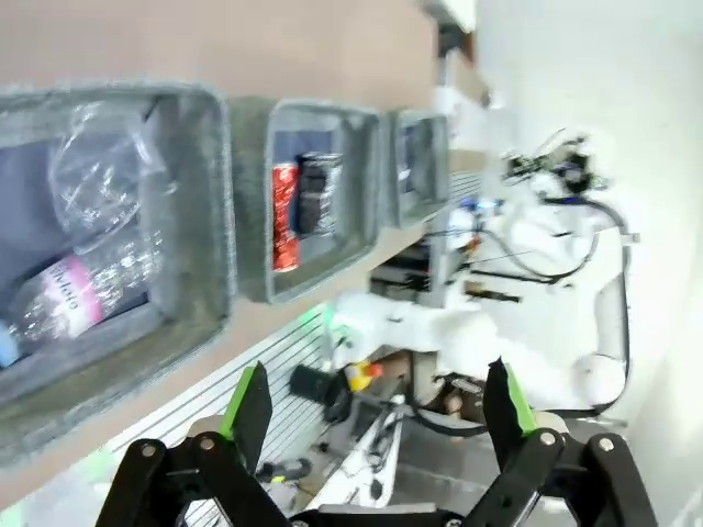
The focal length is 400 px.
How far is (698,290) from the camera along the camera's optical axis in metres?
2.44

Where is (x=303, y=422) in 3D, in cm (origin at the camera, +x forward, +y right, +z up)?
(98.2, -13.3, -39.8)

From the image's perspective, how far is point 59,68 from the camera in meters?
0.22

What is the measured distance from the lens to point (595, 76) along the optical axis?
9.283 feet

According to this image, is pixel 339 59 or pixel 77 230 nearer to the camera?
pixel 77 230

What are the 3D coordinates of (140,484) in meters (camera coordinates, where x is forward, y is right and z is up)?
(0.078, -0.053, -0.053)

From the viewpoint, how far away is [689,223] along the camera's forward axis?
8.785 ft

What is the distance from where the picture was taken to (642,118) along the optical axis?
2.72 m

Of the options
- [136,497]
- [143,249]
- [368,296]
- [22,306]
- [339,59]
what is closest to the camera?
[136,497]

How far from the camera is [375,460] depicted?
44.04 inches

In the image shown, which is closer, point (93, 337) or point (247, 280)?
point (93, 337)

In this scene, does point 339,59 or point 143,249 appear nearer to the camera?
point 143,249

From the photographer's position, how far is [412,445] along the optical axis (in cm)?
341.1

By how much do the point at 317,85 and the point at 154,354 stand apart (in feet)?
1.41

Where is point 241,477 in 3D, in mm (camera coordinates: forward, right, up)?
(85, -28, -50)

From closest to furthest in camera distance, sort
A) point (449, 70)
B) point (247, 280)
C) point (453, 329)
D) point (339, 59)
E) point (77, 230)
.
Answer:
point (77, 230), point (247, 280), point (339, 59), point (453, 329), point (449, 70)

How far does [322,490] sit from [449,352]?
0.50 meters

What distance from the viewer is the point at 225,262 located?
1.104ft

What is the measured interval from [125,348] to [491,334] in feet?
2.52

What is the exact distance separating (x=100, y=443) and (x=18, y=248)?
0.21m

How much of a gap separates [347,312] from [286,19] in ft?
2.29

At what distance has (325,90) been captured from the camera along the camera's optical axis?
55.8cm

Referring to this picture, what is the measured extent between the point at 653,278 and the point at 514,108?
206.4 cm
